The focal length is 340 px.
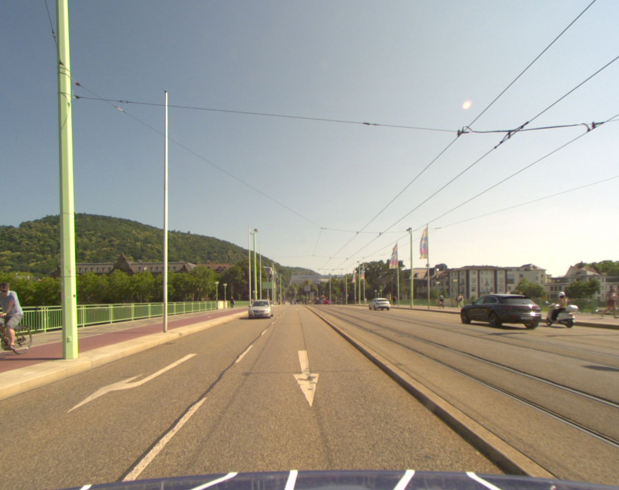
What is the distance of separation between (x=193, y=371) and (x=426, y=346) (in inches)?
267

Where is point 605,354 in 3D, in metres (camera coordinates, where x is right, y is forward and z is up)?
(7.25, 8.50, -2.72)

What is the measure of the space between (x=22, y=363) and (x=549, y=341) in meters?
14.9

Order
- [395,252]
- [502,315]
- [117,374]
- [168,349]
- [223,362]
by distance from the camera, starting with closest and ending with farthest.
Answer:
[117,374]
[223,362]
[168,349]
[502,315]
[395,252]

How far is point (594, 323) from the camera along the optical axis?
18.2 metres

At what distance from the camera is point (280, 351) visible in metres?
10.2

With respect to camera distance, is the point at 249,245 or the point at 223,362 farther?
the point at 249,245

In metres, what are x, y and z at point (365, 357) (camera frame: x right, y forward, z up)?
(1.40, 8.52, -2.88)

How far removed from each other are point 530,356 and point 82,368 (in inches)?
415

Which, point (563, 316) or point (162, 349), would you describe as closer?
point (162, 349)

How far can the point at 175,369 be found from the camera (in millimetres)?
7857

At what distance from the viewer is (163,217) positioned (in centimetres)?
1394

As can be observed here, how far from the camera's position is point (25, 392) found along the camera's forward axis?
5476mm

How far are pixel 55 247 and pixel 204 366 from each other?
4351 millimetres

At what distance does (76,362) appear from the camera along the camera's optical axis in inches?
303

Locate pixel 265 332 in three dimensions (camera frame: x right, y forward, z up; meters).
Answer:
(-2.14, 15.77, -4.15)

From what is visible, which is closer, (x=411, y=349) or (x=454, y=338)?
(x=411, y=349)

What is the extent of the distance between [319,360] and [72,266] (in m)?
6.41

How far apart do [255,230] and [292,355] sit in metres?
38.1

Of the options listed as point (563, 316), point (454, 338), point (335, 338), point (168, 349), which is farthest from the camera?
point (563, 316)

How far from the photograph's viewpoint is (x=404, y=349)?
31.6ft

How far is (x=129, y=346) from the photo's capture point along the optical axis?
10466 mm

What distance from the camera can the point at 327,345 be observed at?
36.3 ft
